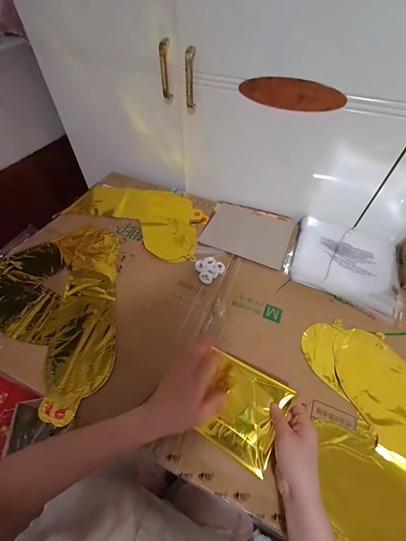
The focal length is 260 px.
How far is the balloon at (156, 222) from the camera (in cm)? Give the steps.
Endpoints: (74, 202), (194, 258)
Real span ≈ 34.1 cm
Apparent span = √((194 - 74)² + (258 - 202)²) = 132 px
Distance = focal length × real span / apparent span = 260 × 34.1 / 132 = 67.2 cm
